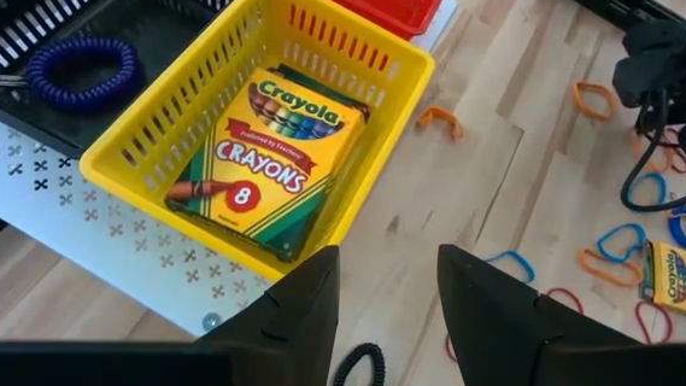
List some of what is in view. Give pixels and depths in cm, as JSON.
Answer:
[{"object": "blue coil", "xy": [82, 66], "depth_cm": 23.7}, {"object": "white perforated stand", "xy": [40, 175], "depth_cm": 21.4}, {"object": "crayon box", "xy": [270, 151], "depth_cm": 21.6}, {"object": "yellow basket", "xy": [258, 128], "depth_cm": 22.0}]

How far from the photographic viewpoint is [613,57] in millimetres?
547

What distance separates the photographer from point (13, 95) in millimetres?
221

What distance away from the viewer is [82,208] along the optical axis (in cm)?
21.2

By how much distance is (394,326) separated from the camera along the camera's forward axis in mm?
353

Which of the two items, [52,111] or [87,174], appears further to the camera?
[52,111]

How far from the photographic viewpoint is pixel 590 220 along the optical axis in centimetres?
43.4

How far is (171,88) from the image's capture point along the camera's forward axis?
19.0cm

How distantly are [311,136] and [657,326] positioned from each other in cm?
43.0

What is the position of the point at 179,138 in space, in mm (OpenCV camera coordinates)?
(-87, -29, 209)

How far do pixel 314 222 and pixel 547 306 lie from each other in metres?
0.150

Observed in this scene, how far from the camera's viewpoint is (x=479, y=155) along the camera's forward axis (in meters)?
0.440

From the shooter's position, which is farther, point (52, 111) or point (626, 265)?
point (626, 265)

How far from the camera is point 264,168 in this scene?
212 millimetres

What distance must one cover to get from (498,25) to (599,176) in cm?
24.1

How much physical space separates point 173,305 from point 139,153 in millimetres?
78

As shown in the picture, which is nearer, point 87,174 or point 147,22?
point 87,174

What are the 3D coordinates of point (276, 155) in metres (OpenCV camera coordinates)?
(-0.036, -0.021, 0.216)
